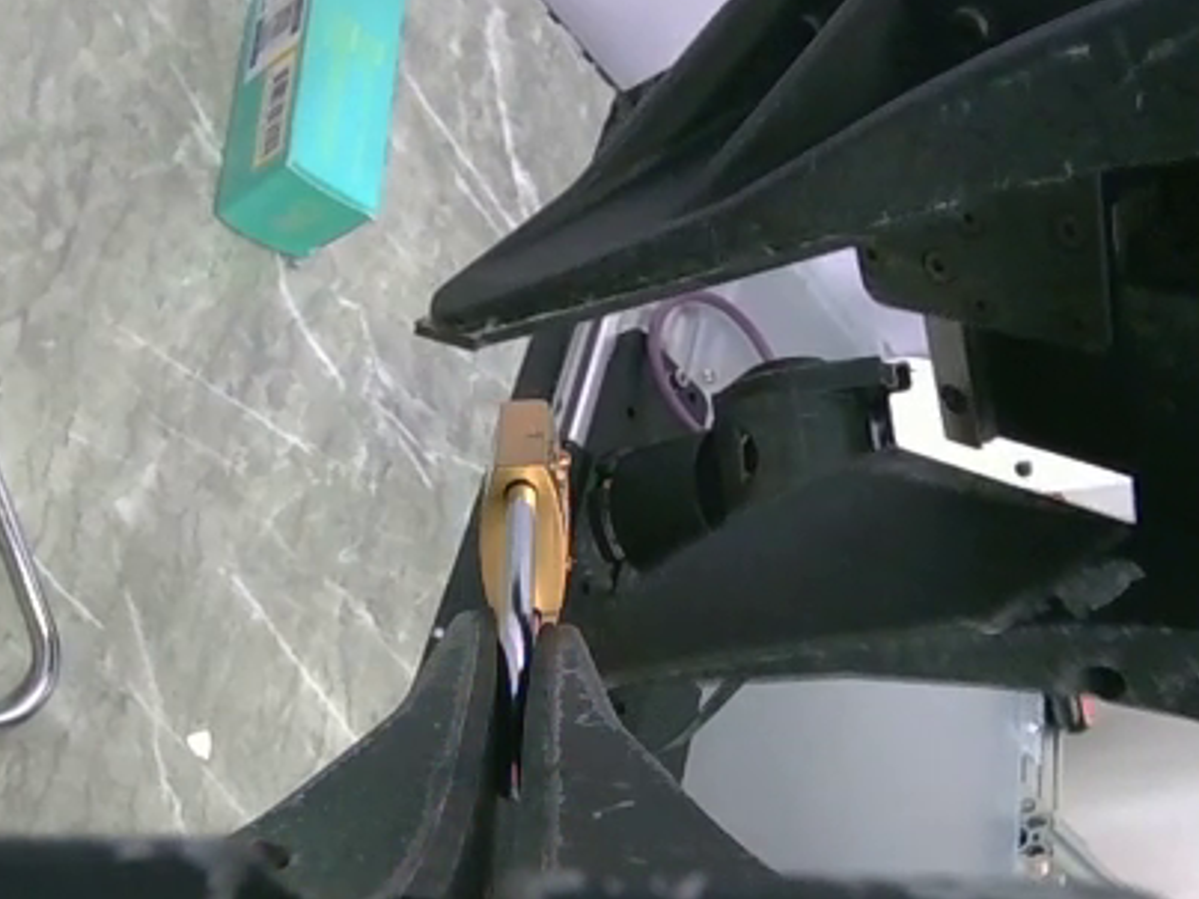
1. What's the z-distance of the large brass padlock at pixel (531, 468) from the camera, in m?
0.164 m.
